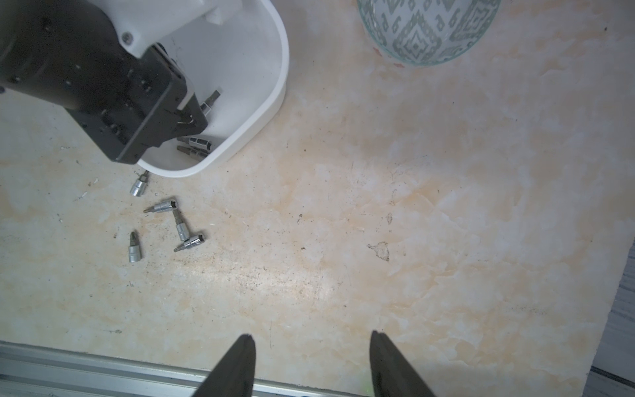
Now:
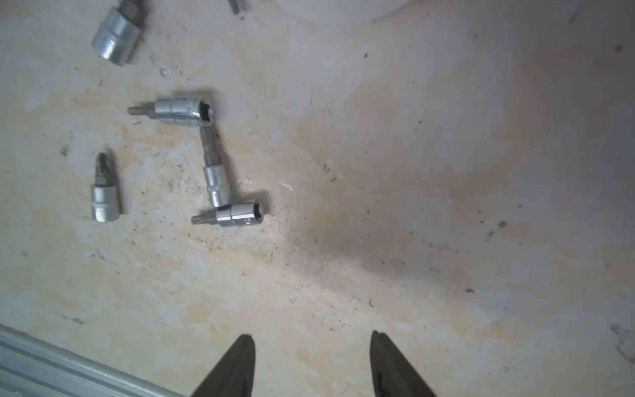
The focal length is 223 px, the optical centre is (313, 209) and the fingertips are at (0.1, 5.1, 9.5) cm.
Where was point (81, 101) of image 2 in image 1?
[123, 213]
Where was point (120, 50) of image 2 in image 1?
[140, 191]
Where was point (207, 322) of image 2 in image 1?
[189, 307]
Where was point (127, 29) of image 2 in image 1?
[142, 184]
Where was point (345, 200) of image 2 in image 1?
[237, 223]
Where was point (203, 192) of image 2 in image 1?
[177, 237]
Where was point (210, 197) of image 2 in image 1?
[180, 237]
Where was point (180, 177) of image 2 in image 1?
[167, 233]
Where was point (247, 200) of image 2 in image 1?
[196, 234]
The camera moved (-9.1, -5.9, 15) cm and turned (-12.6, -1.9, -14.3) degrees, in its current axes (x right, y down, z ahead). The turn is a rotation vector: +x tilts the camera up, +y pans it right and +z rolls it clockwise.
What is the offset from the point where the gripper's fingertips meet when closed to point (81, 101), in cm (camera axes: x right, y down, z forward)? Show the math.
In image 1: (123, 213)
Lens distortion: small
Without the rotation = (123, 213) rotated by (12.6, 1.9, 14.3) degrees = (139, 117)
Shift in x = 139 - 81 = 58 px
Pixels from centre = 139 - 313 = -174 px
Depth = (focal length * move right - pixels from centre * move ahead) / shift = (223 * (-9.1) - (-174) * 15) / 58 = (-2029.3 - (-2610)) / 58 = 580.7 / 58 = 10.0 cm
Right of the camera ~ -10.4 cm
Down from the camera ~ -4.6 cm
Offset = (right, down, depth) - fingertips = (-10.4, -4.6, 10.0) - (0.1, 5.1, 9.5) = (-10.5, -9.7, 0.5) cm
If I closed now, would that point be between the fingertips? no
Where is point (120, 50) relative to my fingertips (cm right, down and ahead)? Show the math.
In image 1: (140, 191)
Lens distortion: small, but non-square pixels can throw off triangulation
Estimated depth ~ 9.2 cm
Right of the camera ~ -7.9 cm
Down from the camera ~ -6.1 cm
Offset = (right, down, depth) - fingertips = (-7.9, -6.1, 9.2) - (0.1, 5.1, 9.5) = (-8.0, -11.2, -0.3) cm
If I closed now, would that point be between the fingertips? no
